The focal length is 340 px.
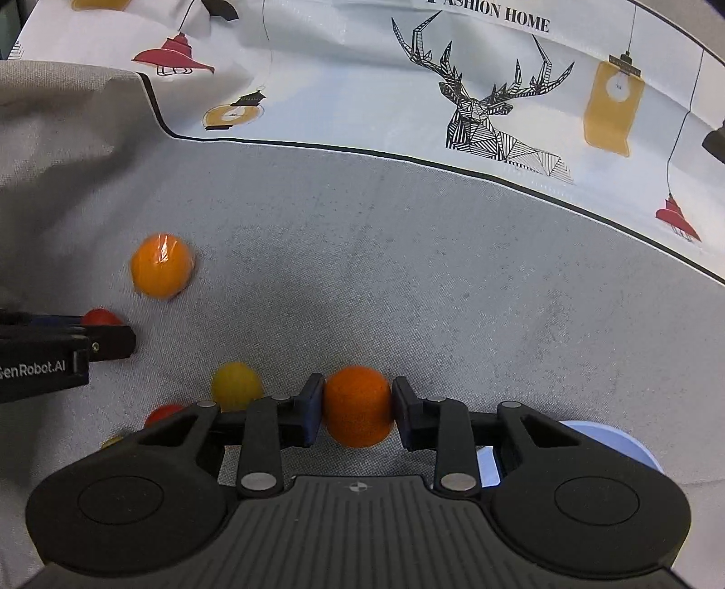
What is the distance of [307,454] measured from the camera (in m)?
0.16

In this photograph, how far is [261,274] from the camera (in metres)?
0.20

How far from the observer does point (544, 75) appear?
0.830 feet

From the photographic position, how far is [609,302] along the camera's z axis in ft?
0.65

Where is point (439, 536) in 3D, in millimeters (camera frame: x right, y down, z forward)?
(13, 37, 44)

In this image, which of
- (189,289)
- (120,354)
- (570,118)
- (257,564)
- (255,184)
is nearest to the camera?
(257,564)

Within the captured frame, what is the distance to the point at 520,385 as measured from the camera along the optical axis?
17.4cm

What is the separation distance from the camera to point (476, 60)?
264 millimetres

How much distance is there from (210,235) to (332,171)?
4.06 inches

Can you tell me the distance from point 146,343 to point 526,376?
0.752 feet

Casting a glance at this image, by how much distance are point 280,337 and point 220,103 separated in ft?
0.94

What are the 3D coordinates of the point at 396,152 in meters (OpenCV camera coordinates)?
(0.030, -0.125, 0.258)

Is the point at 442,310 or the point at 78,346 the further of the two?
the point at 442,310

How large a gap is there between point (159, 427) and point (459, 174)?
0.26m

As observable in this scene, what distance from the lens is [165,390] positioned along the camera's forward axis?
166mm

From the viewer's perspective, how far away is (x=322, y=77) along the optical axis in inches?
12.12

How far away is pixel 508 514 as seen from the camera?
46mm

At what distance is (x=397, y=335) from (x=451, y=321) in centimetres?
3.4

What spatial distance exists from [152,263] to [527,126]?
0.35 m

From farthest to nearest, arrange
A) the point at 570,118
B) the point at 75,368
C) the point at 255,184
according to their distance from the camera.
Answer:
the point at 570,118
the point at 255,184
the point at 75,368

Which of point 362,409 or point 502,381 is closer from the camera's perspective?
point 362,409

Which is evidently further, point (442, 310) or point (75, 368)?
point (442, 310)

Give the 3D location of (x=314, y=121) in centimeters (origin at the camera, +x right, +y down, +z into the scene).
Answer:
(-4.2, -16.9, 27.8)
